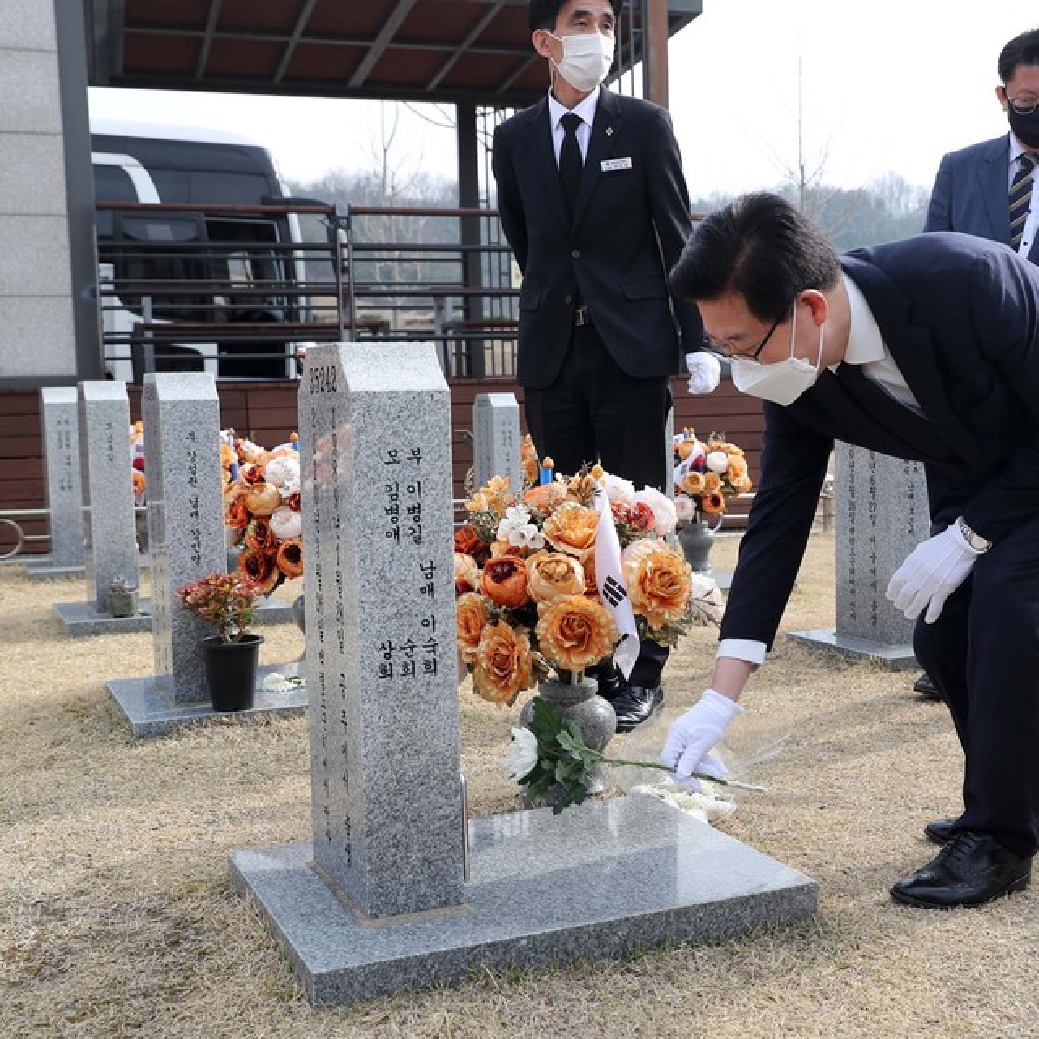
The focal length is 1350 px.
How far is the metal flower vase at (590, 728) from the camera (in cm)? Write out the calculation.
Edges: (525, 701), (610, 778)
True size ≈ 26.9 cm
Size in pixels = √((610 - 525)² + (778 - 701)²) = 115 px
Depth = focal length · true size / size in pixels = 1350 · 26.9 / 115 = 315.8 cm
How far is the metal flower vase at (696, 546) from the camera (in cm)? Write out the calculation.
Edges: (696, 519), (696, 572)
True size ≈ 27.8 cm
Size in pixels = 572 - 519 = 53 px
Depth = focal length · true size / size in pixels = 1350 · 27.8 / 53 = 708.1 cm
